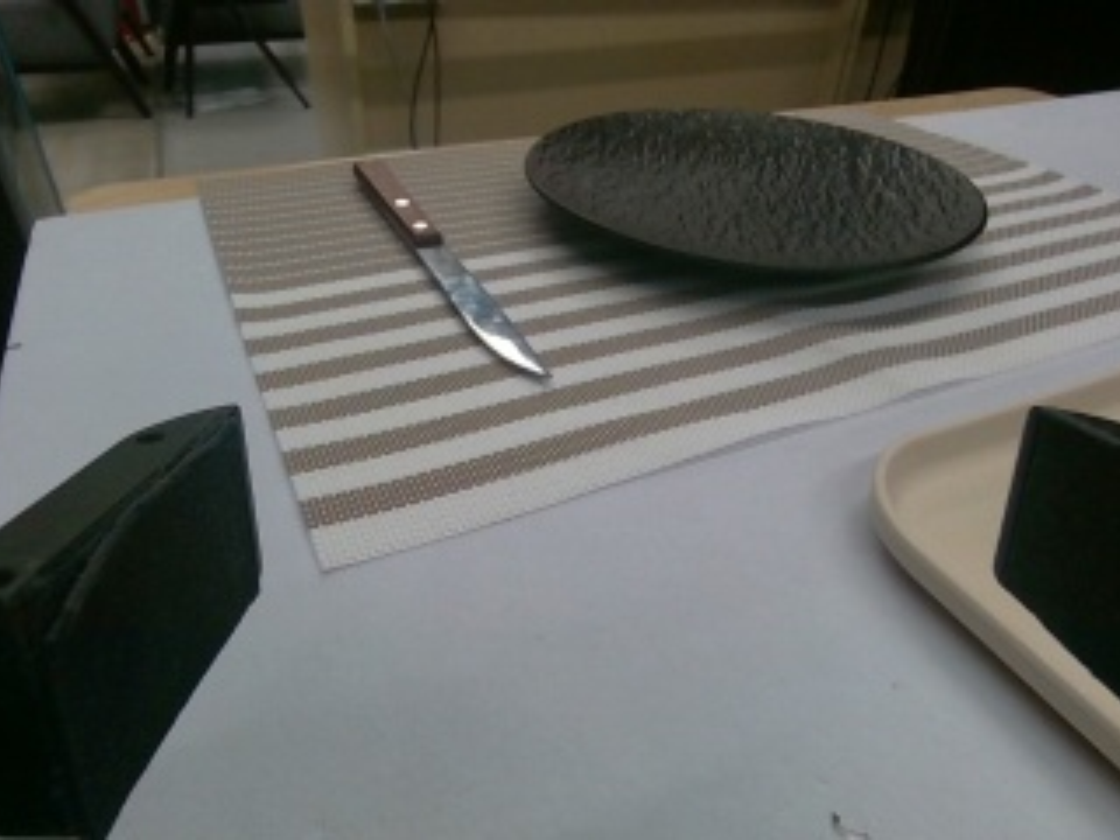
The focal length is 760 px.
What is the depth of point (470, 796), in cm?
14.3
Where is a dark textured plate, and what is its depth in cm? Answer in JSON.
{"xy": [754, 187], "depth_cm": 38.0}
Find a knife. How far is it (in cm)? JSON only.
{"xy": [449, 264], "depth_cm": 30.7}
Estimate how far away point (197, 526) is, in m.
0.077
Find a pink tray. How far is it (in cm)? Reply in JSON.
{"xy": [960, 509], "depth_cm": 20.2}
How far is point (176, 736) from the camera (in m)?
0.150
